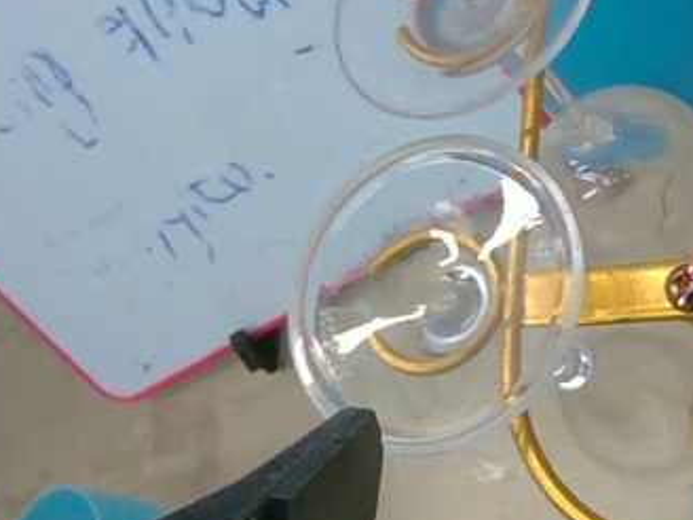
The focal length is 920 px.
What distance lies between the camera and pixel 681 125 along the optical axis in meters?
0.28

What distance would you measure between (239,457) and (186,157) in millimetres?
220

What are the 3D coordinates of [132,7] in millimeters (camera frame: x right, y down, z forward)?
(-118, -145, 589)

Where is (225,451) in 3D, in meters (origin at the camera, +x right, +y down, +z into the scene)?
(-0.085, 0.141, 0.709)

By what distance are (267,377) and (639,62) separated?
45.8 cm

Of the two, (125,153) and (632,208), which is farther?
(125,153)

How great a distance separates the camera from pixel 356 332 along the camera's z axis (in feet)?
0.66

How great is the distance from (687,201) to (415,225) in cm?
12.2

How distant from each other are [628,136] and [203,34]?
359 mm

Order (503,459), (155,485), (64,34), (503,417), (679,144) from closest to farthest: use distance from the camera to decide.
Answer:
1. (503,417)
2. (679,144)
3. (503,459)
4. (64,34)
5. (155,485)

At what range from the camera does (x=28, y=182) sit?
67.6cm

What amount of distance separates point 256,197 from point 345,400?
44.1 centimetres

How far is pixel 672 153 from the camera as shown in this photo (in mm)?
277

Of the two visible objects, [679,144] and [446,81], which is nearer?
[446,81]

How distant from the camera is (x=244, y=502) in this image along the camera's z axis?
104mm

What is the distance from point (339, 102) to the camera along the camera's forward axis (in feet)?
1.89

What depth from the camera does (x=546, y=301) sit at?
7.13 inches

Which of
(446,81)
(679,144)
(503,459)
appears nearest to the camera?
(446,81)

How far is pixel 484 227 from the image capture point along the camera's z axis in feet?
0.63

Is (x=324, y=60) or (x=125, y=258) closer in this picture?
(x=324, y=60)

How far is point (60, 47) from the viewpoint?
61.7 cm

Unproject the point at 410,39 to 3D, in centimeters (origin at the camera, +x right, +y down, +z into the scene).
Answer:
(1.6, -5.1, 21.8)

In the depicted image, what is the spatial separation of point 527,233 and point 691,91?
0.524ft
